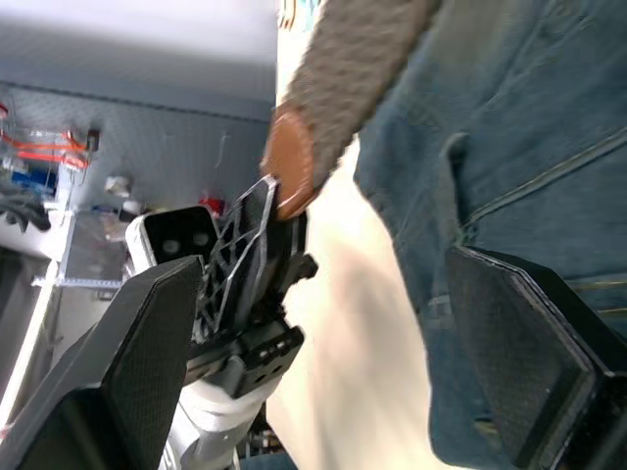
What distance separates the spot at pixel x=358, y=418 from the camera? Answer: Roughly 29.1 cm
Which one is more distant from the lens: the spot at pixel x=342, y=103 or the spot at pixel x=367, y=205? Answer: The spot at pixel x=367, y=205
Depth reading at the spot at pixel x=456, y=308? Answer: Roughly 10.0 cm
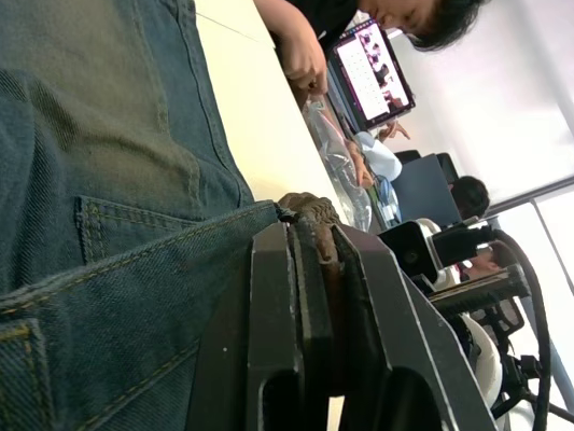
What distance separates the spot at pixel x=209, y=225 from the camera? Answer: Roughly 12.3 cm
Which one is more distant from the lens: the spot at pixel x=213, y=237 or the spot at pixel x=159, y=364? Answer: The spot at pixel x=213, y=237
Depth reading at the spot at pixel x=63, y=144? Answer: Roughly 19.6 cm
